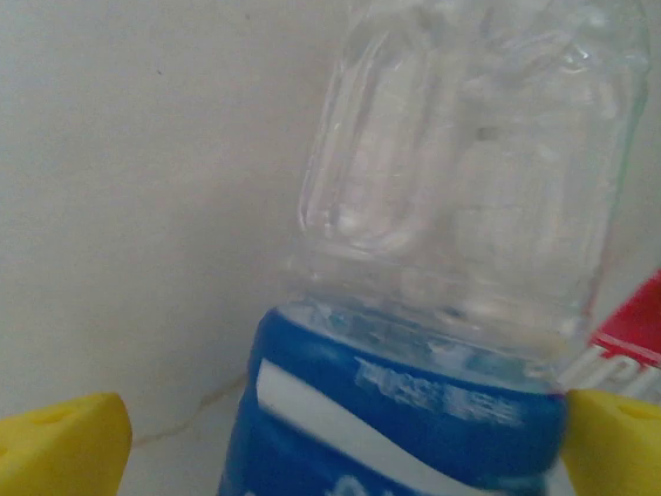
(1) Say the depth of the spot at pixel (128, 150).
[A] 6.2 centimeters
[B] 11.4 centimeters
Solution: [B]
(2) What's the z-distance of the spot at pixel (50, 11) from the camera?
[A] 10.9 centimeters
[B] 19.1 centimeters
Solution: [A]
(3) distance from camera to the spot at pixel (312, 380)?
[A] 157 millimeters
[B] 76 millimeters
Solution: [B]
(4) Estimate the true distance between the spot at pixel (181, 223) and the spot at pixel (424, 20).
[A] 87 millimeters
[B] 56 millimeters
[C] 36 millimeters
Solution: [A]
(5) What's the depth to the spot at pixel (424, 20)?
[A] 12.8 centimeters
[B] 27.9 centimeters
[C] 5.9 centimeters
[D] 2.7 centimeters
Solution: [A]
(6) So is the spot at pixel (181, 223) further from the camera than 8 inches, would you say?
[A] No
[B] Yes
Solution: [A]
